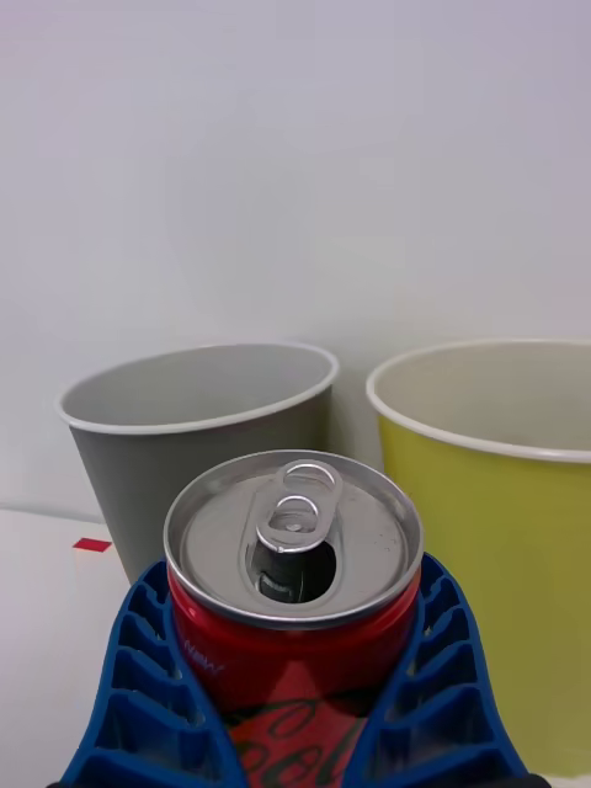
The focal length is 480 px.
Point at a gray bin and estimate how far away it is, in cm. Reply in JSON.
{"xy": [136, 438], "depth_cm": 28.3}
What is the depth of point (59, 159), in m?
0.44
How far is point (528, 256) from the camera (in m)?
0.34
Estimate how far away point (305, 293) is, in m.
0.41
